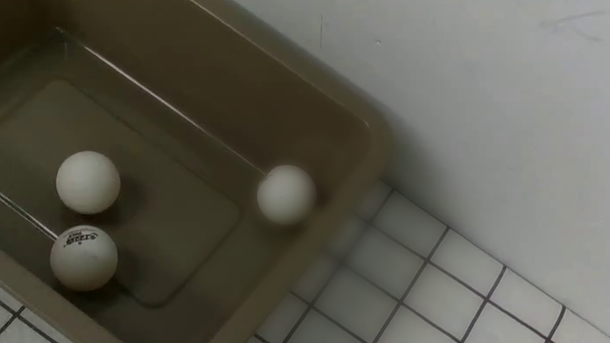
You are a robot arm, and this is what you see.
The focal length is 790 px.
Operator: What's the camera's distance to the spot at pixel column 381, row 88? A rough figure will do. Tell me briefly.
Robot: Roughly 21 inches from the viewpoint.
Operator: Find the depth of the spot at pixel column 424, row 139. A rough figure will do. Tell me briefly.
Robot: Roughly 21 inches from the viewpoint.
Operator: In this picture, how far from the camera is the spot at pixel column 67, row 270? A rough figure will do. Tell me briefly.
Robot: 19 inches.
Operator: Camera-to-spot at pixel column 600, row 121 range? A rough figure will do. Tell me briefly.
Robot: About 18 inches from the camera.
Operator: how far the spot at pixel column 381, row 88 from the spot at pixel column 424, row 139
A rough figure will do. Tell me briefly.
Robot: Estimated: 2 inches.
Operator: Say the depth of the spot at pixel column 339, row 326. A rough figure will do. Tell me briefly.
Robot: About 20 inches.
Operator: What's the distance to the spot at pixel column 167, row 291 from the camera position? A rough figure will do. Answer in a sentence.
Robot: I'd say 20 inches.
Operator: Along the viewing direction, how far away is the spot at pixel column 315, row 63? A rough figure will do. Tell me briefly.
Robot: Somewhere near 22 inches.
